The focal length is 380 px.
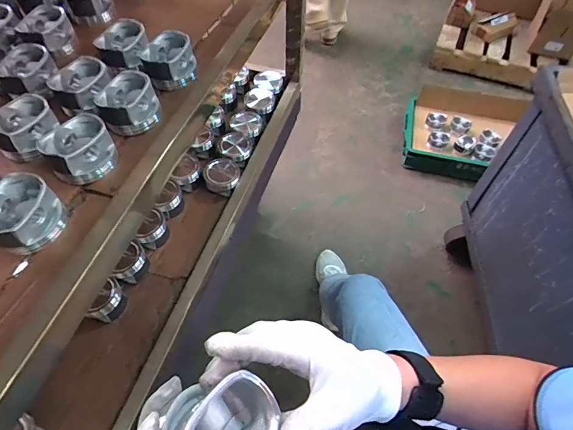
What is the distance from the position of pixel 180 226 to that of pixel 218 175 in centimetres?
13.7

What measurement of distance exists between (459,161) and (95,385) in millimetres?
1374

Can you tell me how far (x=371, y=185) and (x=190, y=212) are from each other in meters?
0.909

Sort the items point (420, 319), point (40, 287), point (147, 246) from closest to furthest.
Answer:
point (40, 287)
point (147, 246)
point (420, 319)

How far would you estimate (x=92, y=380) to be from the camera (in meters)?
0.621

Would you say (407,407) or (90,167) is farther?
(90,167)

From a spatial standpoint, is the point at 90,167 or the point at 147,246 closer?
the point at 90,167

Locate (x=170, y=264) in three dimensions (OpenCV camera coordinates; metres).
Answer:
(-0.225, 0.095, 0.735)

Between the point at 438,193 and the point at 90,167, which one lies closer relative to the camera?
the point at 90,167

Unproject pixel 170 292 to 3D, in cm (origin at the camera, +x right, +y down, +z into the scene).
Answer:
(-21.6, 14.4, 70.5)

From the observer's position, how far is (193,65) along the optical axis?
56.3 centimetres

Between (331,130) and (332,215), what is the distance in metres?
0.395

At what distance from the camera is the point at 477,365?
370mm

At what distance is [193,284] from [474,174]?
119.7cm

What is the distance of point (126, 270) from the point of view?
0.688 meters

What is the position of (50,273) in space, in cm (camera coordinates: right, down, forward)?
(-23.9, 6.0, 38.2)

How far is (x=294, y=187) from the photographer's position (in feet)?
4.873

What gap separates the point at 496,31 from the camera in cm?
150.2

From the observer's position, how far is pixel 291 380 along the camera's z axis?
0.285 metres

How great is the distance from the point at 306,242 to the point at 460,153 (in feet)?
2.289

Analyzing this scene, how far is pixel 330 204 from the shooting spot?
4.775 ft

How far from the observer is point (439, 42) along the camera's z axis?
1.679 metres

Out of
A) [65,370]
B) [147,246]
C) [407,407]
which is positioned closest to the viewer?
[407,407]
